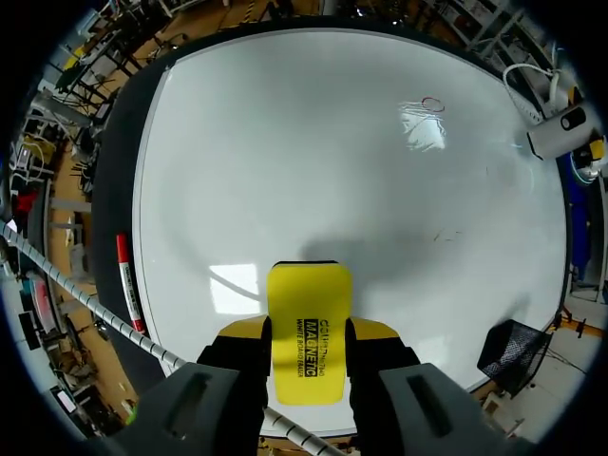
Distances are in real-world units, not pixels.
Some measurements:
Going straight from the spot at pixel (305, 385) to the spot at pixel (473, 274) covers 21.2 cm.
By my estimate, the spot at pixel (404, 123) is 17.5 cm from the camera.
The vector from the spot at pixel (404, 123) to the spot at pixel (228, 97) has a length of 19.9 cm.
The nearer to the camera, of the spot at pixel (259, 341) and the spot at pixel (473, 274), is the spot at pixel (259, 341).
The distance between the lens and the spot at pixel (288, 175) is 17.6 cm.
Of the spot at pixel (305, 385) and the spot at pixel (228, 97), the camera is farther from the spot at pixel (228, 97).
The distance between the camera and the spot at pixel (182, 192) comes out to 17.6 cm.
